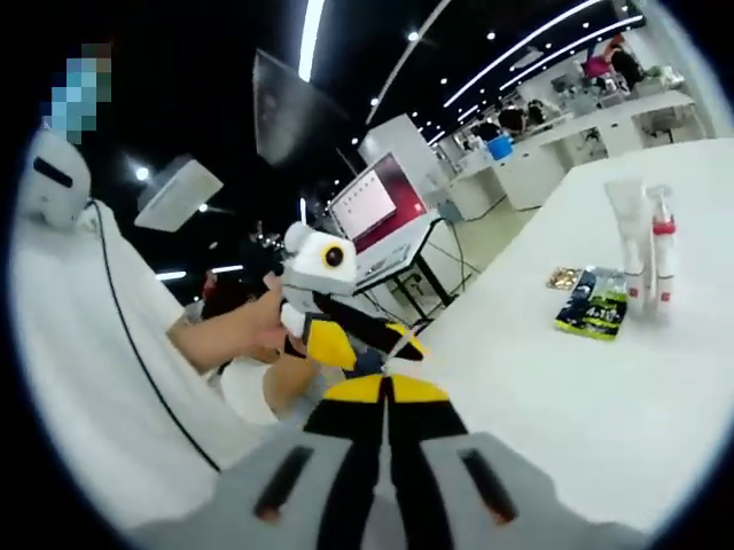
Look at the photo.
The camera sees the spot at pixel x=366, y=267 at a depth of 67.7 centimetres.
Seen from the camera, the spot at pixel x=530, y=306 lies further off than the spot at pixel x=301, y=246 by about 13.9 centimetres.
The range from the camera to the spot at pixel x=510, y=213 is 299.2 centimetres.
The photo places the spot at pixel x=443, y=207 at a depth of 433.6 centimetres.
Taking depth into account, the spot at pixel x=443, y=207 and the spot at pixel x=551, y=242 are 404.0 centimetres apart.
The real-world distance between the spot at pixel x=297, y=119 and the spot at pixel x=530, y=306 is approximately 73.4 centimetres.
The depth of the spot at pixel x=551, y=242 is 50.4 centimetres.
